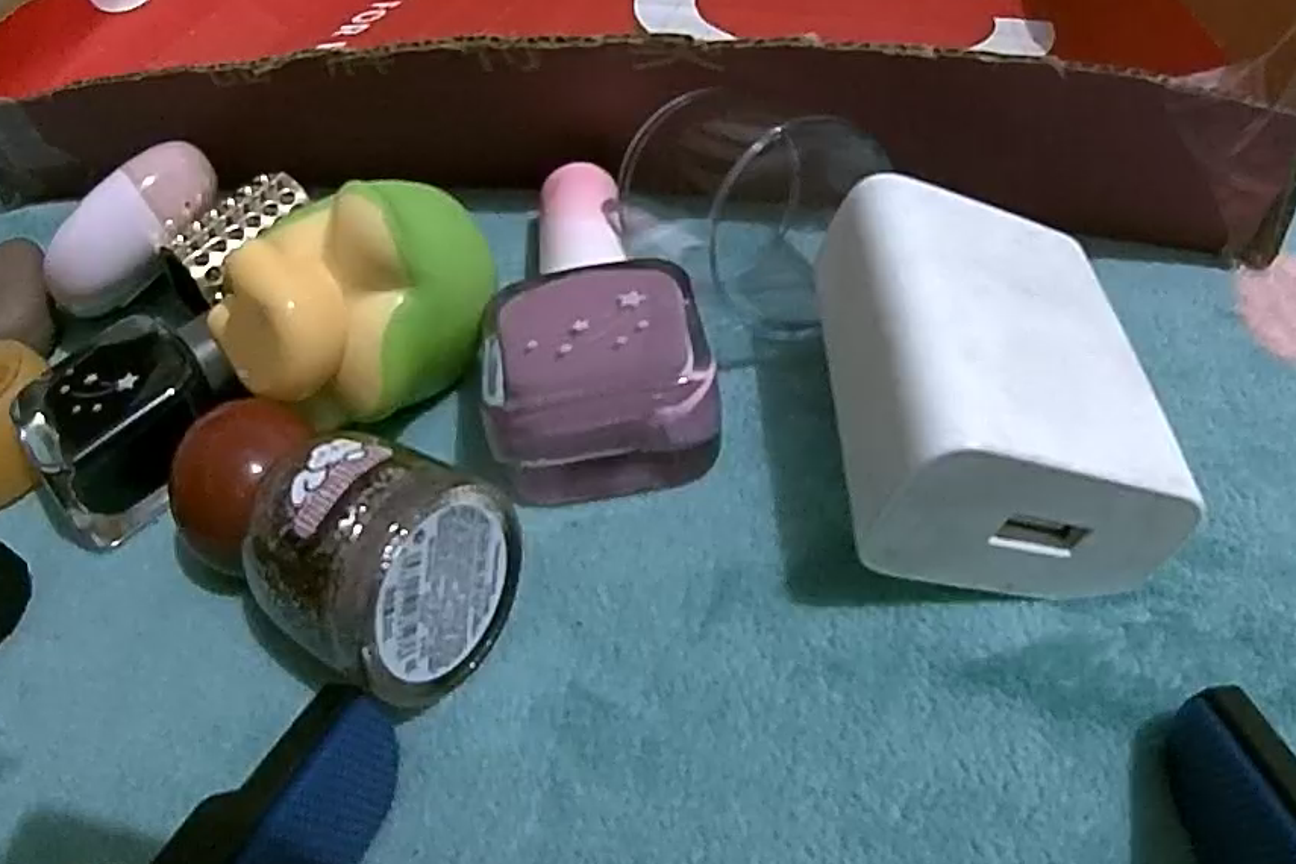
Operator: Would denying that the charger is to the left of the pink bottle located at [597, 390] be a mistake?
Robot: No.
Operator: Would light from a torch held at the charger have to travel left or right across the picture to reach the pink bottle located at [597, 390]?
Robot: Left.
